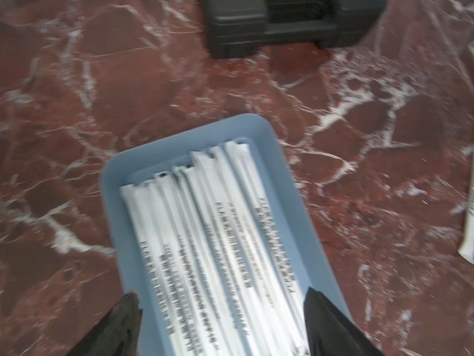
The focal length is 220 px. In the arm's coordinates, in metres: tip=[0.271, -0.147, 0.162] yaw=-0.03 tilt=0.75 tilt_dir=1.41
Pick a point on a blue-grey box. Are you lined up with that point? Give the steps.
Blue-grey box: pixel (194, 142)
Spot straight below the gripper: (206, 266)
Error right in the picture: about -0.017 m
Error up in the picture: about 0.127 m
Picture right, in the arm's axes = (cos(yaw), sin(yaw)) = (cos(-0.03), sin(-0.03)) = (1.000, -0.030)
Picture up, in the arm's axes = (-sin(yaw), cos(yaw)) = (0.030, 1.000)
Move = error right * picture right + error up * picture up = -0.017 * (1.000, -0.030) + 0.127 * (0.030, 1.000) = (-0.013, 0.128) m
New position = tip + move = (0.271, -0.147) + (-0.013, 0.128) = (0.258, -0.019) m
Distance to move = sqrt((-0.013)^2 + 0.128^2) = 0.129 m
Lined up (within 0.02 m)? 0.129 >= 0.02, so no
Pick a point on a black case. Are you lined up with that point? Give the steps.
Black case: pixel (291, 15)
Spot straight below the gripper: (206, 266)
Error right in the picture: about 0.105 m
Error up in the picture: about 0.294 m
Picture right, in the arm's axes = (cos(yaw), sin(yaw)) = (cos(-0.03), sin(-0.03)) = (1.000, -0.030)
Picture up, in the arm's axes = (-sin(yaw), cos(yaw)) = (0.030, 1.000)
Move = error right * picture right + error up * picture up = 0.105 * (1.000, -0.030) + 0.294 * (0.030, 1.000) = (0.114, 0.291) m
New position = tip + move = (0.271, -0.147) + (0.114, 0.291) = (0.385, 0.144) m
Distance to move = sqrt(0.114^2 + 0.291^2) = 0.313 m
Lined up (within 0.02 m)? 0.313 >= 0.02, so no
